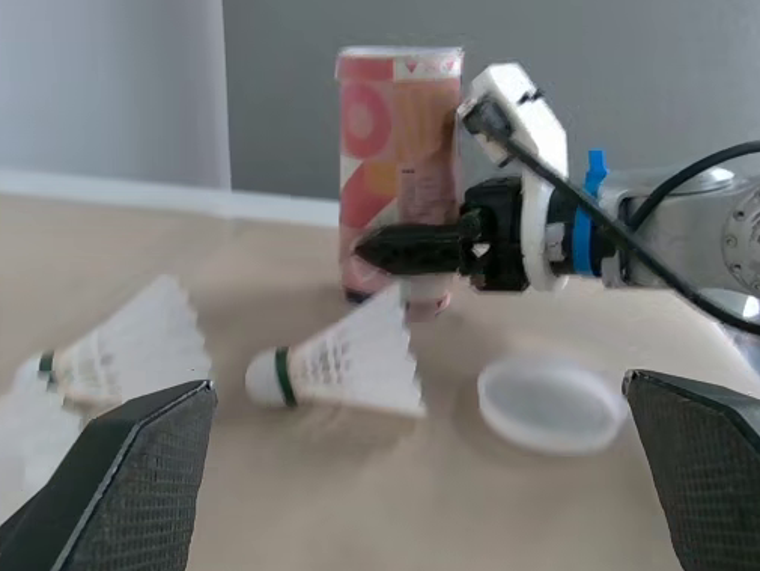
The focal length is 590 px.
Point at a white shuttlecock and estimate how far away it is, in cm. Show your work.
Location: (358, 362)
Endpoints: (245, 381), (408, 350)
Apparent size = √((408 − 245)² + (381 − 350)²) = 166 px
True size ≈ 7.8 cm
Depth = focal length × true size / apparent size = 590 × 7.8 / 166 = 27.7 cm
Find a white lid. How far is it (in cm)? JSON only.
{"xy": [548, 406], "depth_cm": 28.7}
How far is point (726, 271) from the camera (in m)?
0.278
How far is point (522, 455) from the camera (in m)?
0.259
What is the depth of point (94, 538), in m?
0.061
